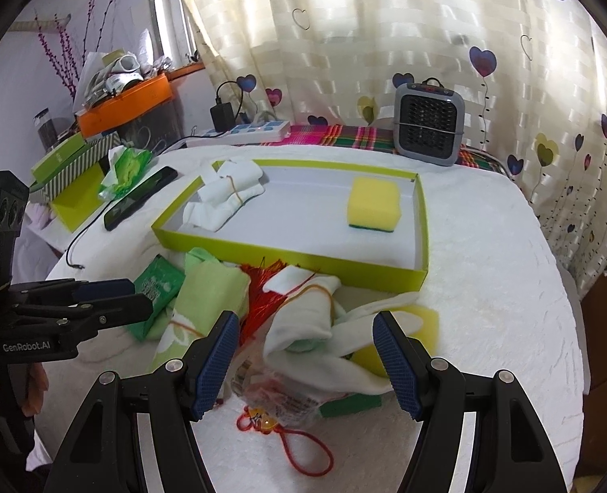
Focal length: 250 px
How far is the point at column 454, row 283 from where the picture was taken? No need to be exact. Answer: 0.20 m
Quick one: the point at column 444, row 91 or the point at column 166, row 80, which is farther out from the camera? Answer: the point at column 166, row 80
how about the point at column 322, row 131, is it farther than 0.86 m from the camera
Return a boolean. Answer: false
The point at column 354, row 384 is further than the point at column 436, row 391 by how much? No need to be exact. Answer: 0.05 m
